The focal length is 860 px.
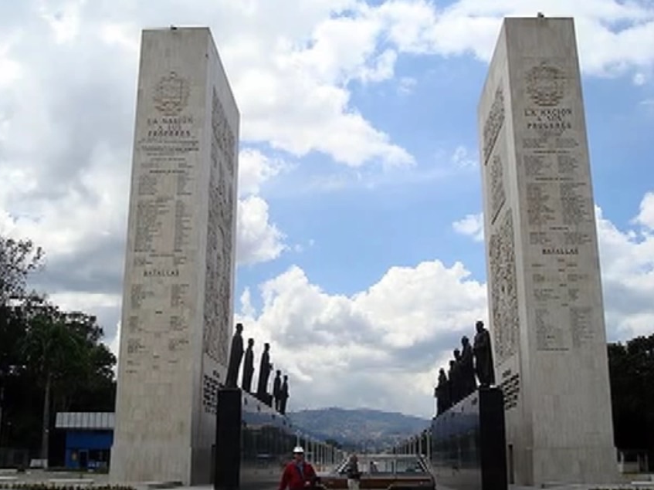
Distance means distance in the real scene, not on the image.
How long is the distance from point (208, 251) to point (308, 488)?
20697mm

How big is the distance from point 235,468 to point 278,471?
12860mm

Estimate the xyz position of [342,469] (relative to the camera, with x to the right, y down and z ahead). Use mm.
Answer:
(421, 6165, 23490)

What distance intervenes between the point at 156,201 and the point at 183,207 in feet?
3.08

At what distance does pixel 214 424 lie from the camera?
1208 inches

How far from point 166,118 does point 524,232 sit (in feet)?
40.8

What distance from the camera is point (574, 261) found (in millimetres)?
27372

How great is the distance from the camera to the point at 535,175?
2800cm

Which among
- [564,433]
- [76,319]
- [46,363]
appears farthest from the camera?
[76,319]

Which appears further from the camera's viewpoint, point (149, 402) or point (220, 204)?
point (220, 204)

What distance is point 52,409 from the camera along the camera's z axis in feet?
190

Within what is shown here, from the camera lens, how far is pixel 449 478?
28.1 meters

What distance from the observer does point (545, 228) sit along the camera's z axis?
2760 centimetres

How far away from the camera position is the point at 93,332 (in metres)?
62.8

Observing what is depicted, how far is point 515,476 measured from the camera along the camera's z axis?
2773cm

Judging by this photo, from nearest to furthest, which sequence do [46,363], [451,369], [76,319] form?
[451,369] < [46,363] < [76,319]

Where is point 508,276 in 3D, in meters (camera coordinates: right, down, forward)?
(6.34, 1.11, 30.08)

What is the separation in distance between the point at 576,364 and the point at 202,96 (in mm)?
14937

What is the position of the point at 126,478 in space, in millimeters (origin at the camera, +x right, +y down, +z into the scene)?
(-6132, 7146, 25963)

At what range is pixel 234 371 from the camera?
71.5 feet

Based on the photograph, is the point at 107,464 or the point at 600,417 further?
the point at 107,464

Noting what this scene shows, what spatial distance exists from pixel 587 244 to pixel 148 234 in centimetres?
1411

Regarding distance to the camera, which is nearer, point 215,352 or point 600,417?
point 600,417
